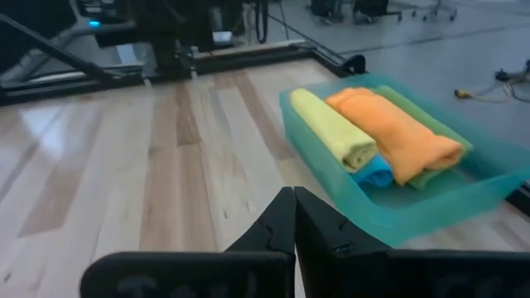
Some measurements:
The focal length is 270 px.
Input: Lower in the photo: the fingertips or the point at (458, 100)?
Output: The fingertips are lower in the photo.
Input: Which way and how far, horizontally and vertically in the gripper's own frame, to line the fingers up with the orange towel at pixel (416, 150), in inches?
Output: Shift 6.4in to the right and 2.1in down.
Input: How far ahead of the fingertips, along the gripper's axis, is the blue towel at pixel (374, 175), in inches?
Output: Roughly 7.3in ahead of the tips.
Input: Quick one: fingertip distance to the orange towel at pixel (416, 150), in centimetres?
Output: I'd put it at 25.8cm.
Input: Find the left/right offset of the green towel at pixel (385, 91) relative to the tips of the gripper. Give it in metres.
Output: Approximately 0.173m to the right.
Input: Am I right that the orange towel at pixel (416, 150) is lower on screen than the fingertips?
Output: No.
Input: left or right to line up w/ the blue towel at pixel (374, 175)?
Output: right
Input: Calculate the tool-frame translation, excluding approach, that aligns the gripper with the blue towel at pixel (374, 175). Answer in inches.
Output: The gripper should go 4.5in to the right and 3.2in down.
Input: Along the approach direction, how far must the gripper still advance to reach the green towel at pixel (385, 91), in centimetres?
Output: Roughly 32.3cm ahead of the tips.
